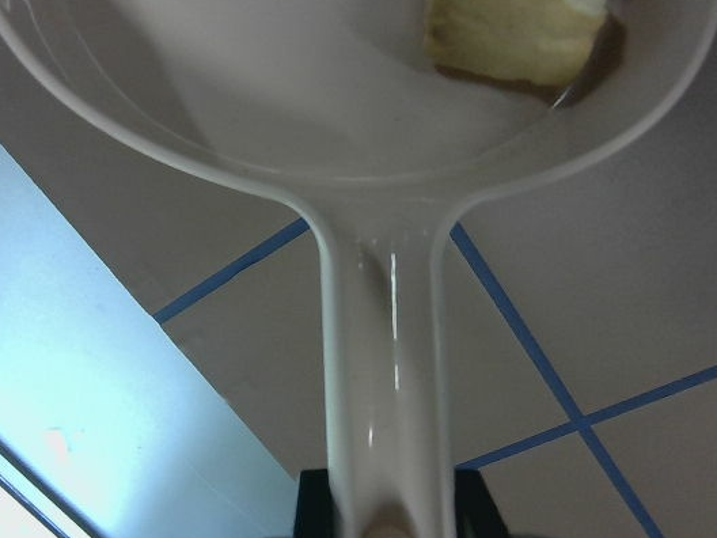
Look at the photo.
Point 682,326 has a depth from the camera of 418 millimetres.
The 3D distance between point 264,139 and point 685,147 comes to 278 millimetres.
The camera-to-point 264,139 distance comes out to 201 millimetres.
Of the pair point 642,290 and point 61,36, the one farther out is point 642,290.
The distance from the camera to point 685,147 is 370 millimetres.
